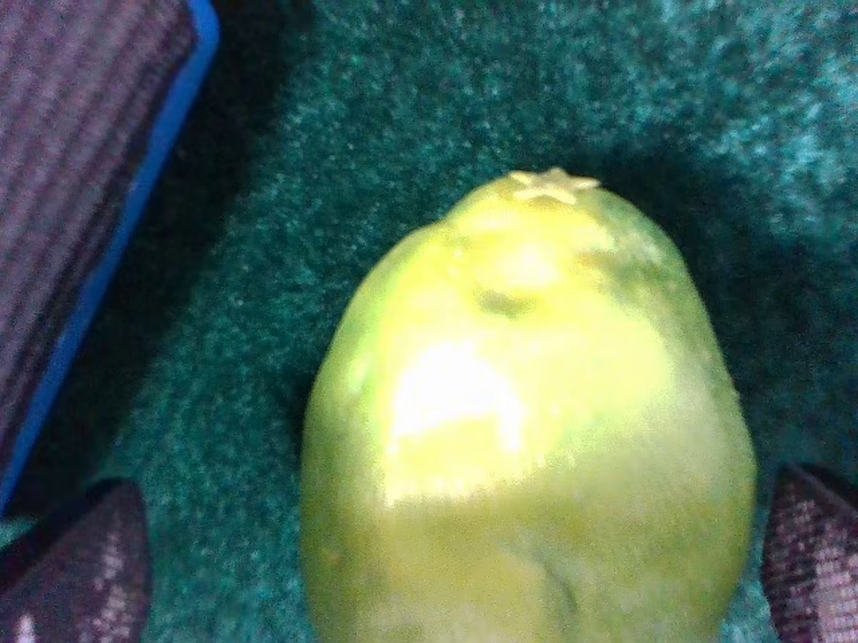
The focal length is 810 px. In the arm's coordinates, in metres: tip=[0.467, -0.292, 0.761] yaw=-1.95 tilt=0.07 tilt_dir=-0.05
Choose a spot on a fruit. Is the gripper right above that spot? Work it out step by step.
Fruit: at (528, 469)
Spot straight below the gripper: (457, 533)
Offset right in the image: about 0.008 m
Offset up in the image: about 0.021 m
Image right, in the arm's axes = (cos(yaw), sin(yaw)) = (cos(-1.95), sin(-1.95)) = (-0.370, -0.929)
Image up, in the arm's axes = (-sin(yaw), cos(yaw)) = (0.929, -0.370)
Move = offset right * image right + offset up * image up = 0.008 * (-0.370, -0.929) + 0.021 * (0.929, -0.370) = (0.017, -0.015) m
Goal = tip + move = (0.467, -0.292) + (0.017, -0.015) = (0.484, -0.307) m
Distance to move = sqrt(0.017^2 + (-0.015)^2) = 0.023 m
Lined up (within 0.02 m)? 0.023 >= 0.02, so no
